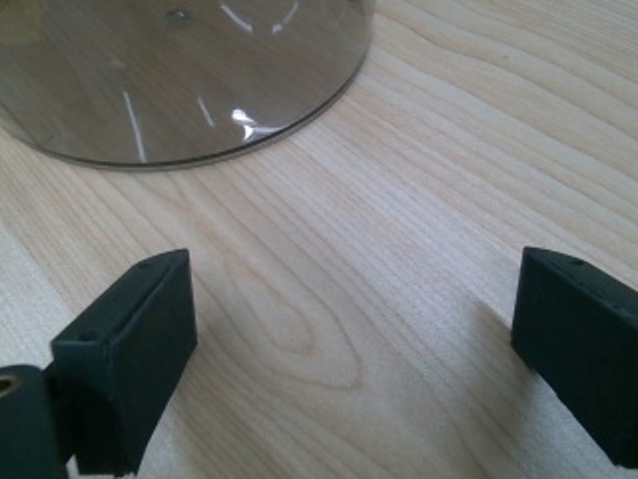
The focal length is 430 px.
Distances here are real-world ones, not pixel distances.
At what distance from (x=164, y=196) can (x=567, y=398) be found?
0.348ft

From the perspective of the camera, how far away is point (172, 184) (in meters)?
0.124

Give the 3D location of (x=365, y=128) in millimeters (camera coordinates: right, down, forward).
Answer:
(15, -35, 135)

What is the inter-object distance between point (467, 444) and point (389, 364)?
0.074 ft

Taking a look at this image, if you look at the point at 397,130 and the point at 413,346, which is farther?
the point at 397,130

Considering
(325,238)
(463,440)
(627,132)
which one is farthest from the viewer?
(627,132)

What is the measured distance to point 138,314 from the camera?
0.064 meters

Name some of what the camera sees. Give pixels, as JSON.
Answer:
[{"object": "clear bin", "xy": [172, 76]}]

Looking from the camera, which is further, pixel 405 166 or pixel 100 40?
pixel 100 40

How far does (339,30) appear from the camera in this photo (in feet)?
0.511

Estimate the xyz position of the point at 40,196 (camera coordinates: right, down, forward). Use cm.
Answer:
(-7.9, -1.2, 12.2)

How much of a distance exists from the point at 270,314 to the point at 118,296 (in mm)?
43

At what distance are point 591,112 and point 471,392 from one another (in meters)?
0.102

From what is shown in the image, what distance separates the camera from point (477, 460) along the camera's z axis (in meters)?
0.090

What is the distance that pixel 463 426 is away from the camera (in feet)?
0.305

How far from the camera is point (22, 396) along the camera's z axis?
0.171 ft

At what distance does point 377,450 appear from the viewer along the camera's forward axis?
0.091m

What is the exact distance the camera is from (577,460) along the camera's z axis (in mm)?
90
